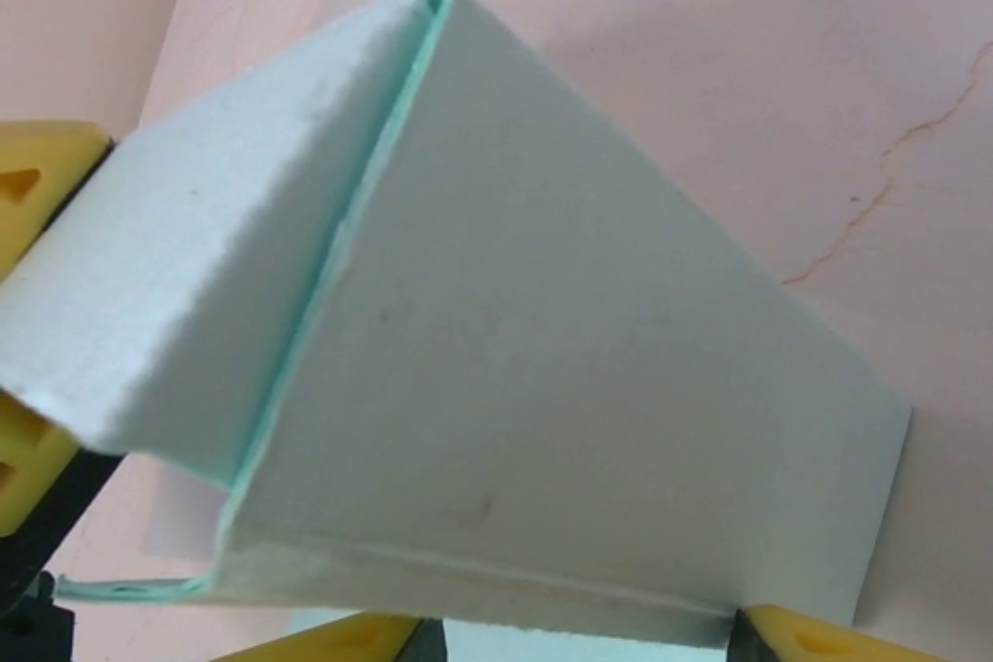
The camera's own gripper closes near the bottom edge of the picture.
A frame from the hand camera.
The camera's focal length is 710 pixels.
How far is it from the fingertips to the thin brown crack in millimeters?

101 millimeters

